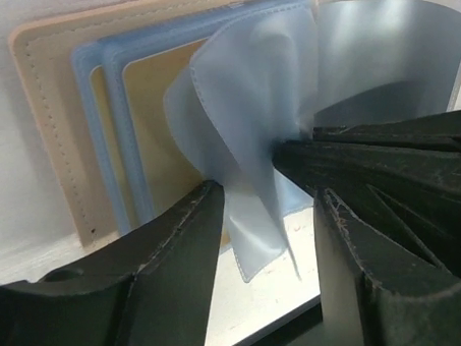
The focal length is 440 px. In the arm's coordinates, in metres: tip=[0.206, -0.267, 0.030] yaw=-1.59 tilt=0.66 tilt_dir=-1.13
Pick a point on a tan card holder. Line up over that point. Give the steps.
Tan card holder: pixel (44, 40)
Going straight down, the gripper lands at: (240, 166)
Gap right in the picture ≈ -0.050 m
Gap up in the picture ≈ 0.058 m
Picture right, in the arm's axes = (cos(yaw), sin(yaw)) = (cos(-1.59), sin(-1.59)) = (-0.019, -1.000)
Picture up, in the arm's axes = (-sin(yaw), cos(yaw)) = (1.000, -0.019)
Move = gap right × picture right + gap up × picture up = -0.050 × (-0.019, -1.000) + 0.058 × (1.000, -0.019) = (0.059, 0.049) m
Goal = tip + move = (0.206, -0.267) + (0.059, 0.049) = (0.265, -0.218) m
Length of the move = √(0.059² + 0.049²) = 0.077 m
Lined up before moving (within 0.02 m)? 0.077 ≥ 0.02, so no
